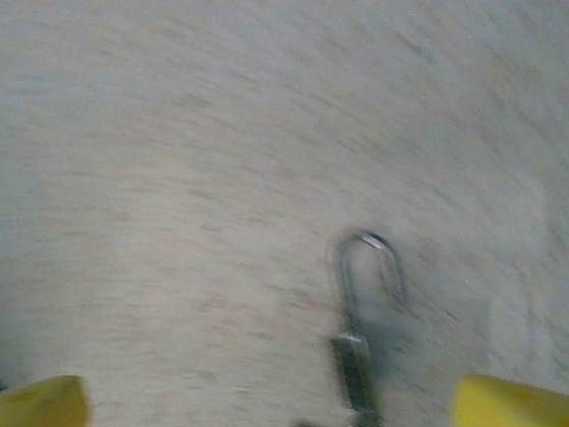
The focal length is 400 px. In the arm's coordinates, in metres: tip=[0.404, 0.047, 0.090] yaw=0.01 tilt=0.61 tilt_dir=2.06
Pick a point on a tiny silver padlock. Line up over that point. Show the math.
Tiny silver padlock: pixel (357, 358)
Going straight down, the gripper lands at: (324, 342)
Gap right in the image: about 0.014 m
Gap up in the image: about -0.004 m
Image right, in the arm's axes = (cos(yaw), sin(yaw)) = (cos(0.01), sin(0.01)) = (1.000, 0.010)
Image up, in the arm's axes = (-sin(yaw), cos(yaw)) = (-0.010, 1.000)
Move = gap right * image right + gap up * image up = 0.014 * (1.000, 0.010) + (-0.004) * (-0.010, 1.000) = (0.014, -0.004) m
New position = tip + move = (0.404, 0.047) + (0.014, -0.004) = (0.418, 0.043) m
Distance to move = sqrt(0.014^2 + (-0.004)^2) = 0.015 m
Lined up already (within 0.02 m)? 0.015 < 0.02, so yes
